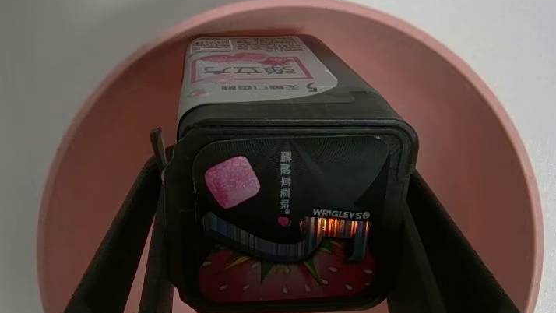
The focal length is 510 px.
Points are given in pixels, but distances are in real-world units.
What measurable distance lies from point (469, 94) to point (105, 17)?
15.2 cm

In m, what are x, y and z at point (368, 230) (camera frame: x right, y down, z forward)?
(0.018, 0.015, 0.104)

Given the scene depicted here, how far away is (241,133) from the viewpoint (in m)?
0.096

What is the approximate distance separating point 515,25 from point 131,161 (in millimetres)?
179

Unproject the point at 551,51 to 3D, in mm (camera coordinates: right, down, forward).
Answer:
(121, -46, 240)

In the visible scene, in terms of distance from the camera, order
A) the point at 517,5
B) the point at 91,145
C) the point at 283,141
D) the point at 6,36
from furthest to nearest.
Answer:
the point at 517,5
the point at 6,36
the point at 91,145
the point at 283,141

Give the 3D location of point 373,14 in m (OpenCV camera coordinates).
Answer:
(0.028, -0.042, 0.154)

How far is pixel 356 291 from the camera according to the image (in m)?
0.108

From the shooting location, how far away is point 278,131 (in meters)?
0.096

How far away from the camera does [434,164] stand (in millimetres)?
194

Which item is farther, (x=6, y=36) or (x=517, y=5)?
(x=517, y=5)

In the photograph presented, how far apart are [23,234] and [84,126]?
0.099 meters

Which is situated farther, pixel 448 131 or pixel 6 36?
pixel 6 36

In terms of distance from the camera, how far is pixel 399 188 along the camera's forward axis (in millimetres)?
103

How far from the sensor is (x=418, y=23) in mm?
234

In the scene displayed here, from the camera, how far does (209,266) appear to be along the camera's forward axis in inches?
4.04

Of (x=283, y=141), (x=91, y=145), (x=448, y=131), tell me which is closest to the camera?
(x=283, y=141)

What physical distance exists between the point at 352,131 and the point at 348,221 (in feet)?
0.061

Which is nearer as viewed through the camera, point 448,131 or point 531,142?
point 448,131

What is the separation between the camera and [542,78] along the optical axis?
0.240m

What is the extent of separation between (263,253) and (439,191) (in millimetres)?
109

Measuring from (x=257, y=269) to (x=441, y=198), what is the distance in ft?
0.360

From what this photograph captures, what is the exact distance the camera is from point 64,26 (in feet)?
0.714
